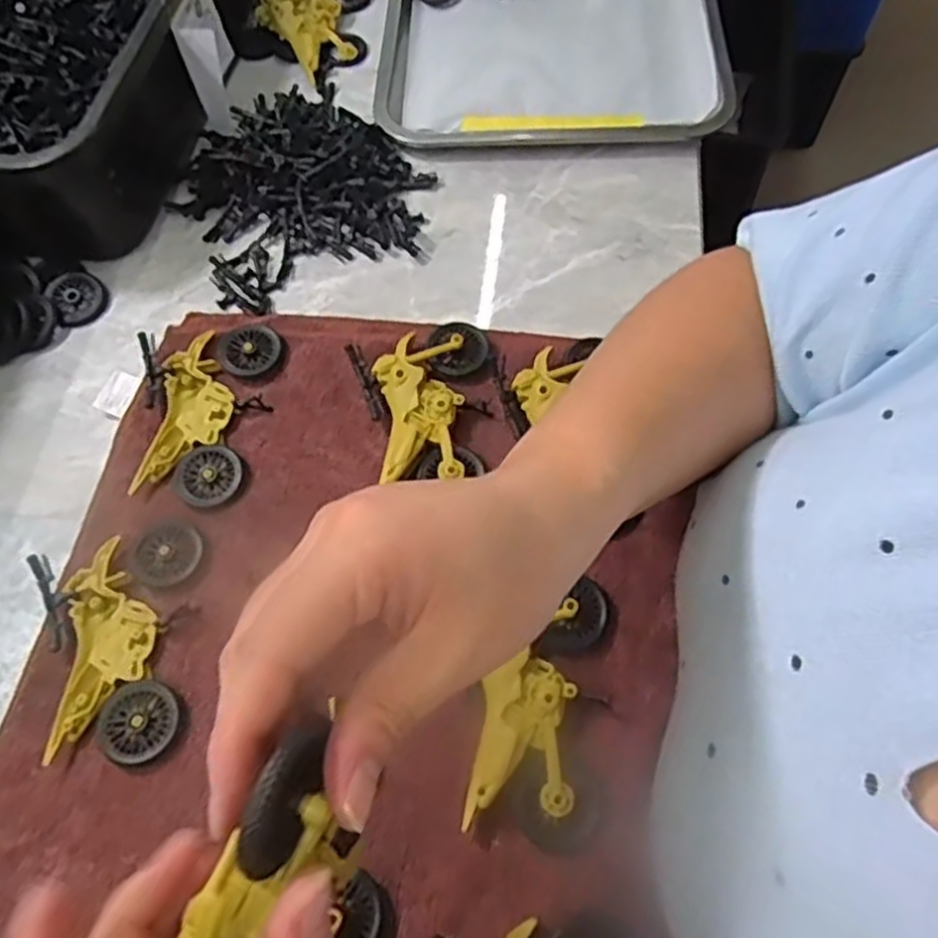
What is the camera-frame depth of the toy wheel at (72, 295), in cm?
50.3
